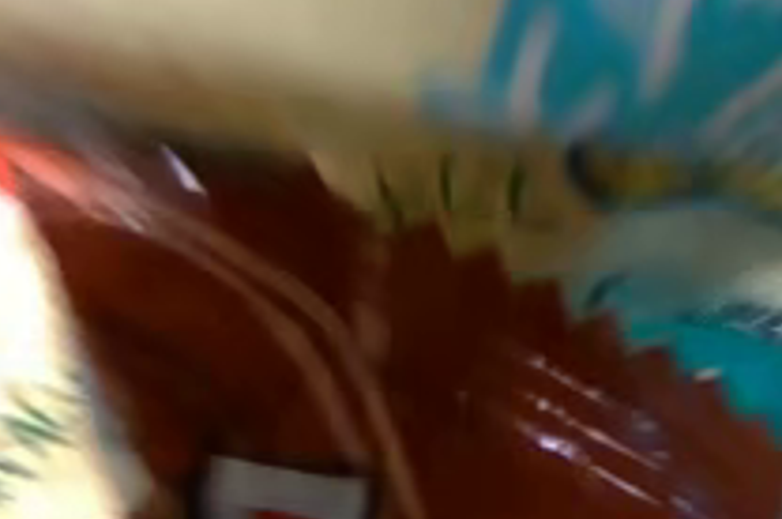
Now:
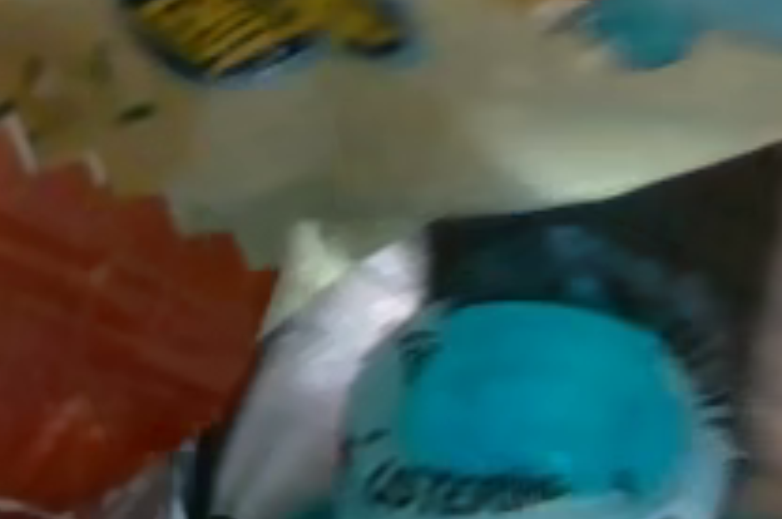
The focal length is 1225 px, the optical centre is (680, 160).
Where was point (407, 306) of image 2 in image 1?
hidden
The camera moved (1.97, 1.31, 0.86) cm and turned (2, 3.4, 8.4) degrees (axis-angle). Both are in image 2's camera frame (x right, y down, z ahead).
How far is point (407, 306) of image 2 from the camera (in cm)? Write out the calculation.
In image 1: hidden, so can't triangulate
Depth by eye ≈ 11.4 cm
